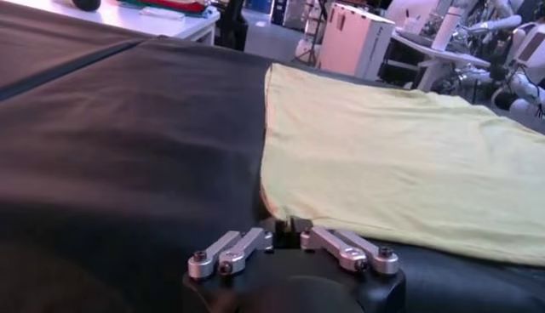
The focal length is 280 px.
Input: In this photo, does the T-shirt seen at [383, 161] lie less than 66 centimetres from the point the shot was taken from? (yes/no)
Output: Yes
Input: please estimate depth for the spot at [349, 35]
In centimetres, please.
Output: About 138.5 centimetres from the camera.
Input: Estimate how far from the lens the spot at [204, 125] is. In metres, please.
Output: The depth is 0.360 metres.
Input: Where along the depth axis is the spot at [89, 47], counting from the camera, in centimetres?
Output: That's 51.5 centimetres.
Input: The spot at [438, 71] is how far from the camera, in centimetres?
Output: The camera is 150.4 centimetres from the spot at [438, 71].
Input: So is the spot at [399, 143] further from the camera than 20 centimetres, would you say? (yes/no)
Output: Yes
